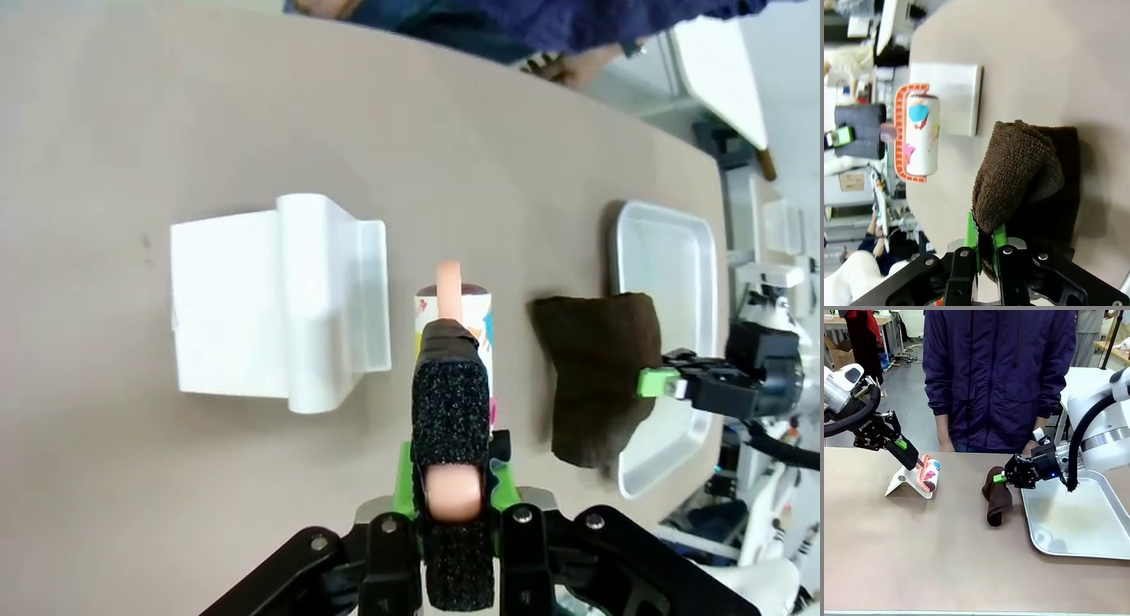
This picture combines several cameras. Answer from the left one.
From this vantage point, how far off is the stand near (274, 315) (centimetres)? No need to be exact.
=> I'd estimate 25 cm.
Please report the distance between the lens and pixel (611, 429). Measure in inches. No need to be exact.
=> Approximately 15 in.
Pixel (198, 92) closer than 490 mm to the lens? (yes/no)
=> Yes.
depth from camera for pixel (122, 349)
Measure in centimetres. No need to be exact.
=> Approximately 25 cm.
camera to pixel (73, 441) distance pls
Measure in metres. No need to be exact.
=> Close to 0.24 m.
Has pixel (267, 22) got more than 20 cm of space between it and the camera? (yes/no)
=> Yes.
